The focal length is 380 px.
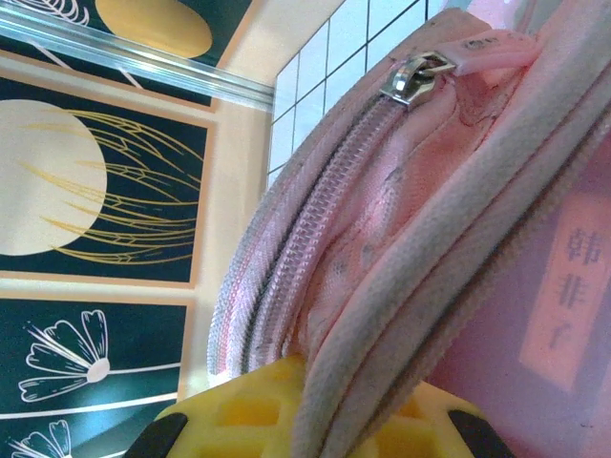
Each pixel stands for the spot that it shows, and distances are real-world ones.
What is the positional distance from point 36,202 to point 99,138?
148mm

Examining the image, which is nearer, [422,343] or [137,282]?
[422,343]

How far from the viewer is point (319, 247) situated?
0.080 metres

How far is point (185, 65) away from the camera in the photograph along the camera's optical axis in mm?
709

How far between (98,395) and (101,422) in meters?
0.045

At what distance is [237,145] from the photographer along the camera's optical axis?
77.4 centimetres

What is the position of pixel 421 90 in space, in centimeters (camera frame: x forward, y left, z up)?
(7.5, -2.3, 2.9)

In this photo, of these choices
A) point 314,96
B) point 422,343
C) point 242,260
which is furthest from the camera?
point 314,96

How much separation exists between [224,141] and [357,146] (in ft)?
2.387

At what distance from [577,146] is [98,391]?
744 mm

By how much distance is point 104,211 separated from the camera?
65.6 cm

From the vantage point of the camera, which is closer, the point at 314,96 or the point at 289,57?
the point at 314,96

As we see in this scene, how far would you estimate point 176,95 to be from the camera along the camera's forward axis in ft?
2.387

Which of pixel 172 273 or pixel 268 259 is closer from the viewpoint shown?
pixel 268 259

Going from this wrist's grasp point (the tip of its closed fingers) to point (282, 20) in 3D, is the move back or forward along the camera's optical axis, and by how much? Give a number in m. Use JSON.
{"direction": "forward", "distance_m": 0.488}

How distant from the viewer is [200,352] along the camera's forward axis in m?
0.708

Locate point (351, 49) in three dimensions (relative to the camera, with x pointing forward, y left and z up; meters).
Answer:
(0.496, -0.062, 0.243)

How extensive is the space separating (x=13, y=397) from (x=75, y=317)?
139 millimetres

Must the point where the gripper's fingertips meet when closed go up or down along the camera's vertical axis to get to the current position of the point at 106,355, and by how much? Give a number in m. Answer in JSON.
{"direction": "down", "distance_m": 0.175}

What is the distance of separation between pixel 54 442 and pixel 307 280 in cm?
72.4

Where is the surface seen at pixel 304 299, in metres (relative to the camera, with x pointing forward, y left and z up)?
(0.082, 0.000, -0.014)

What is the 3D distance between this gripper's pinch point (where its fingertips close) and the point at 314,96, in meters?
0.544

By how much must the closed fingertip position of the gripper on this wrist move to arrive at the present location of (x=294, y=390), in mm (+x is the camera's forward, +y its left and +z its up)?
(-23, 4, 5)

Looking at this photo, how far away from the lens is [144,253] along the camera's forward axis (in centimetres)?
68.0

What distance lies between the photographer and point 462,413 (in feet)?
0.202

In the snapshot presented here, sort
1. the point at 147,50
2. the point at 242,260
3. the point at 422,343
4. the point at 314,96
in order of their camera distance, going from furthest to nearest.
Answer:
the point at 147,50, the point at 314,96, the point at 242,260, the point at 422,343

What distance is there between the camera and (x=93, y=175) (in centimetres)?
65.2
